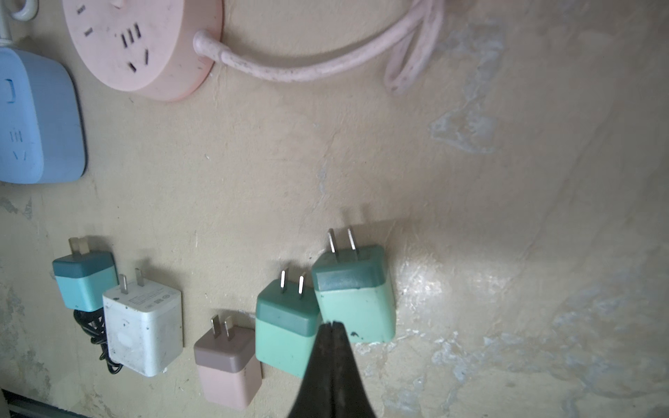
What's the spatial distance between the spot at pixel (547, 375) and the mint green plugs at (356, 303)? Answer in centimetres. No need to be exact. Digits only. 12
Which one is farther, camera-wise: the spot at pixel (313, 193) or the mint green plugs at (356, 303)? spot at pixel (313, 193)
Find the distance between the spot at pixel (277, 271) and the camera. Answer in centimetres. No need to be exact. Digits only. 17
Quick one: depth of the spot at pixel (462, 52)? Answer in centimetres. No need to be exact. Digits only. 12
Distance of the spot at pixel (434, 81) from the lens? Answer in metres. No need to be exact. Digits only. 0.12
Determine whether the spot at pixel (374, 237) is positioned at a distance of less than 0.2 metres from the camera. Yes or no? Yes.
